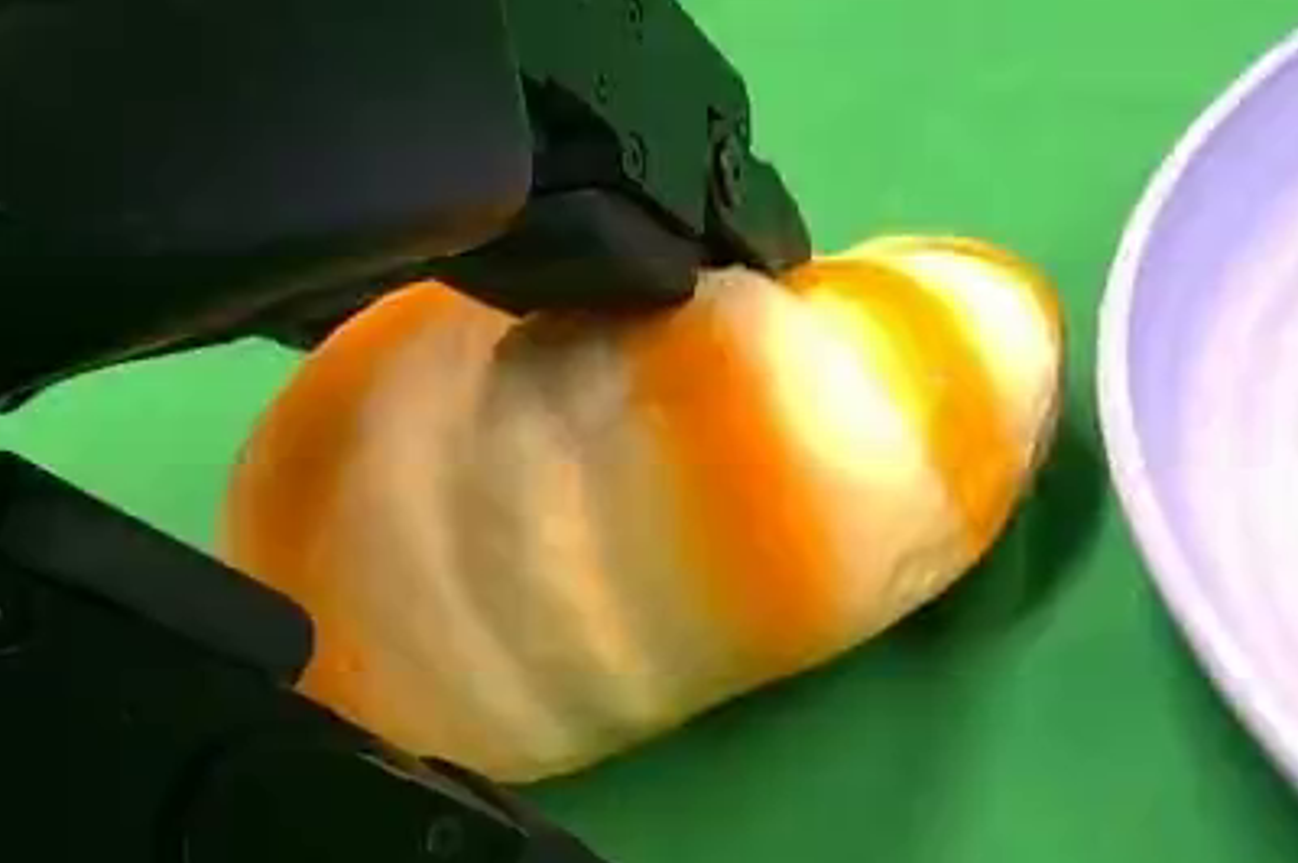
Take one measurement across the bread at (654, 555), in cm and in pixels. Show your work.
True size ~ 4.6 cm
Edge pixels: (631, 315), (671, 728)
Size in pixels = sqrt((671 - 631)**2 + (728 - 315)**2) = 415 px
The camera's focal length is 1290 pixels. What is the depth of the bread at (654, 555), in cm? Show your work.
Depth = focal length * true size / size in pixels = 1290 * 4.6 / 415 = 14.3 cm
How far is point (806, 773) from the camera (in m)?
0.147
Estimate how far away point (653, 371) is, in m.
0.132
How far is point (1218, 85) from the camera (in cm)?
21.4
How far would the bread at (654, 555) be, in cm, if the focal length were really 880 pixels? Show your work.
Depth = focal length * true size / size in pixels = 880 * 4.6 / 415 = 9.8 cm
